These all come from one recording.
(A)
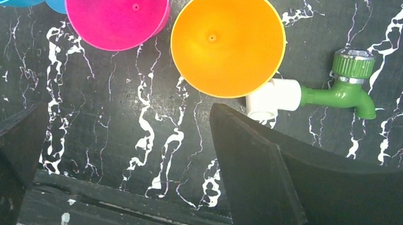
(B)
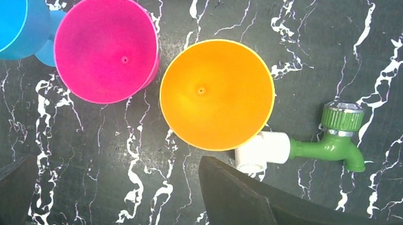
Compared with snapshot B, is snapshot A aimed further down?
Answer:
yes
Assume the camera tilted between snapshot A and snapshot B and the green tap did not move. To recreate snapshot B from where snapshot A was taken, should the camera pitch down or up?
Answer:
up
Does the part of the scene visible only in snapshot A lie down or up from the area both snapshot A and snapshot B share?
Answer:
down
